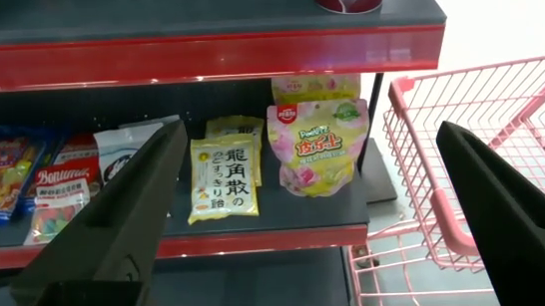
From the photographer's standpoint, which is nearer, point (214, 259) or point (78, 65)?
point (78, 65)

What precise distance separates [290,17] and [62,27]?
0.691 ft

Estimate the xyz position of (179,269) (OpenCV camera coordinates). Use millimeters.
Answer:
(-279, 352, 1000)

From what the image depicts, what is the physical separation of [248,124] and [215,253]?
0.976 ft

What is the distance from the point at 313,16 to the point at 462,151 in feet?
0.769

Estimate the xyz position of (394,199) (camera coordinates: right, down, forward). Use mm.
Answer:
(487, 187, 1276)

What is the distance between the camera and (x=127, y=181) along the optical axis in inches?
3.50

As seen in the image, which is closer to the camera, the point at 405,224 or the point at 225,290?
the point at 225,290

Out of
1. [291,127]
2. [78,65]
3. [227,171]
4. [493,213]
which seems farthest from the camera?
[227,171]

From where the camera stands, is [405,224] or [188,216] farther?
[405,224]

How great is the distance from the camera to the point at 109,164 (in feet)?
2.190

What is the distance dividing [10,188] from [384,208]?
3.725 feet

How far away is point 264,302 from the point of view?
938 mm

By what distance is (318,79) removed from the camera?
63.7 cm

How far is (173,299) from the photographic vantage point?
3.124 ft

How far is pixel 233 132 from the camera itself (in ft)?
2.482

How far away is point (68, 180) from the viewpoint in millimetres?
655

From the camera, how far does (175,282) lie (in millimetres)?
978

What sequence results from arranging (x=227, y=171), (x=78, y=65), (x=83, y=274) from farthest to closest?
(x=227, y=171) > (x=78, y=65) > (x=83, y=274)

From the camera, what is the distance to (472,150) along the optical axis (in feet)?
0.322

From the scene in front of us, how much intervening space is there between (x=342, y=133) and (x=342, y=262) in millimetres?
571

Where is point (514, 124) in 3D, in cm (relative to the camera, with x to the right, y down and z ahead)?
(56.9, -6.8, 73.3)

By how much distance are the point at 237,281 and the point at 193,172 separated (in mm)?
440
